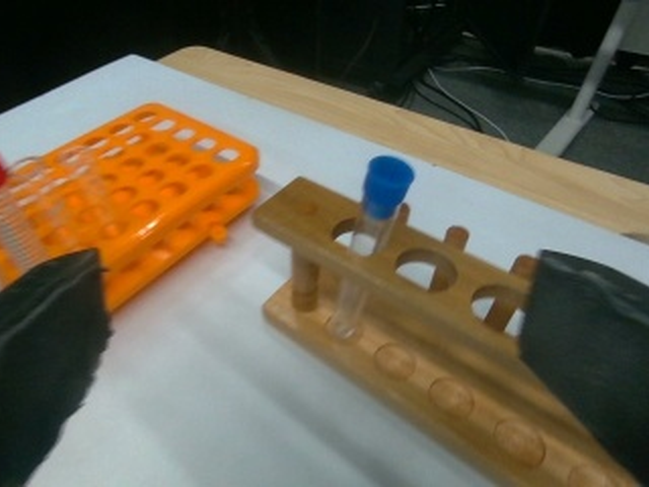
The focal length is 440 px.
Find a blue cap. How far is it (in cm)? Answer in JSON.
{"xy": [388, 181], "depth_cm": 14.9}
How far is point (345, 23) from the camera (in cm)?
140.2
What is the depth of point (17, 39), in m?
0.987
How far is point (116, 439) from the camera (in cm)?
21.5
